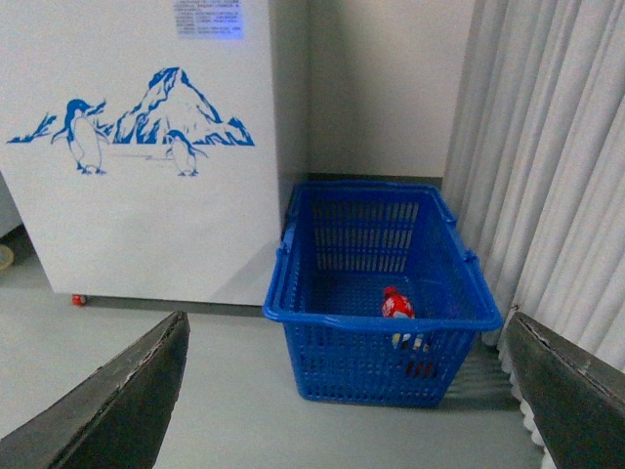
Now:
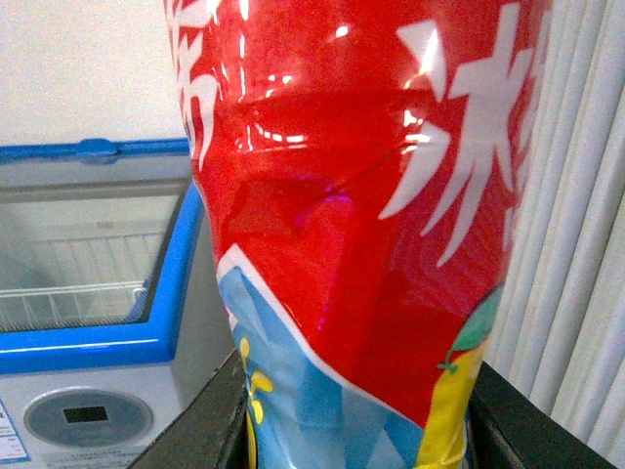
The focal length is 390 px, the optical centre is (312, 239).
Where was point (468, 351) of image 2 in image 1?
moved
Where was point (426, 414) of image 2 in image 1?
moved
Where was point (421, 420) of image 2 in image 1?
moved
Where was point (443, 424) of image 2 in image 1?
moved
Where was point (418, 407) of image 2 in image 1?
moved
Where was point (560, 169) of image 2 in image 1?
out of view
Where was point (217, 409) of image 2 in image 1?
on the gripper
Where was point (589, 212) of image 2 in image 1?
out of view
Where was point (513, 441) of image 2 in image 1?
on the gripper
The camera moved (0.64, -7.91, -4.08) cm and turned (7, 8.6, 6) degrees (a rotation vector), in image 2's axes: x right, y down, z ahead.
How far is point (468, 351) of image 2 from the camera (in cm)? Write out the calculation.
Match in image 1: it moved, so can't triangulate
Estimated depth ~ 6.4 cm
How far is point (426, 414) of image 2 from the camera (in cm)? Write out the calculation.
Match in image 1: it moved, so can't triangulate
Estimated depth ~ 6.3 cm
